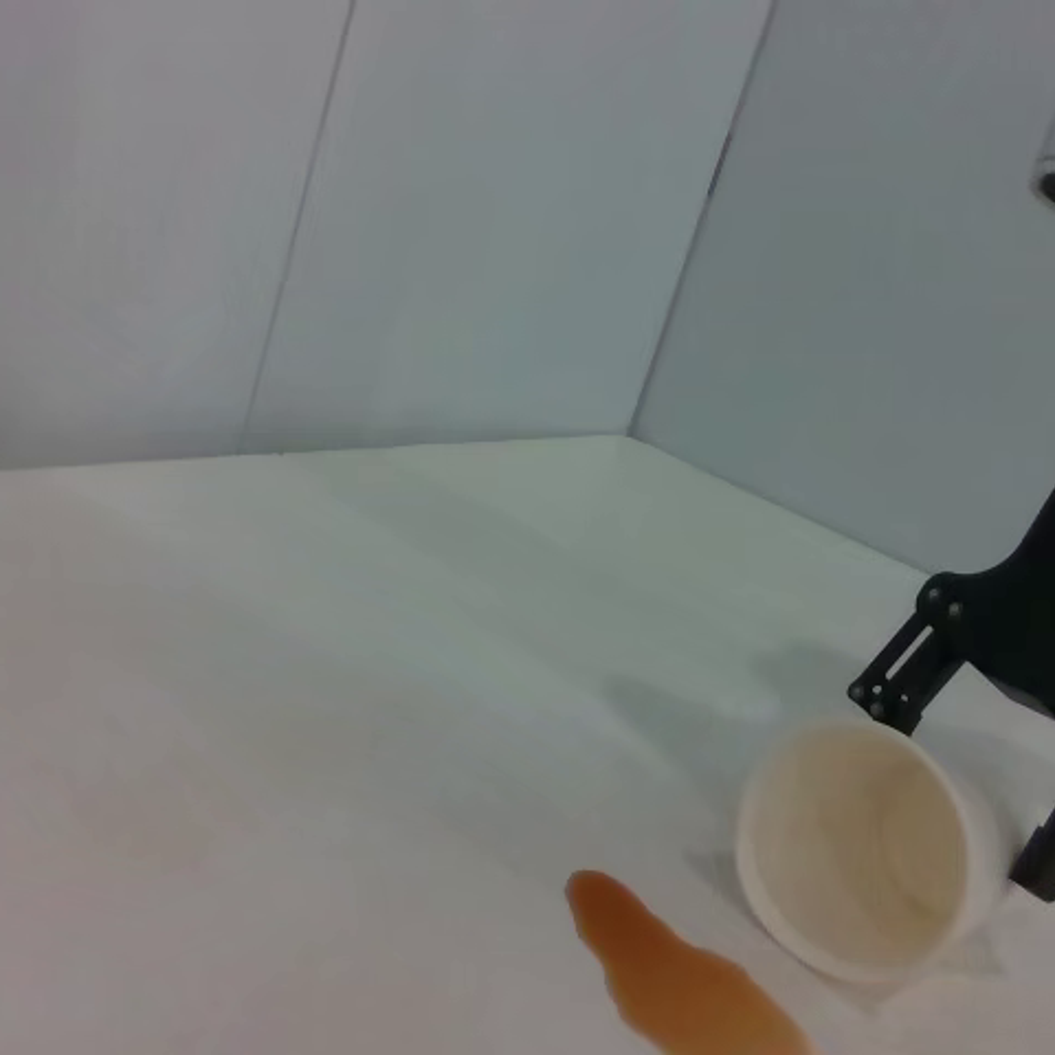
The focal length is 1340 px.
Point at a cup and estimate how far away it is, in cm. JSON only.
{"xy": [873, 858], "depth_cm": 41.8}
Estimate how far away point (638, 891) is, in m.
0.40
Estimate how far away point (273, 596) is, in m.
0.50
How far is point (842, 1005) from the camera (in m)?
0.38
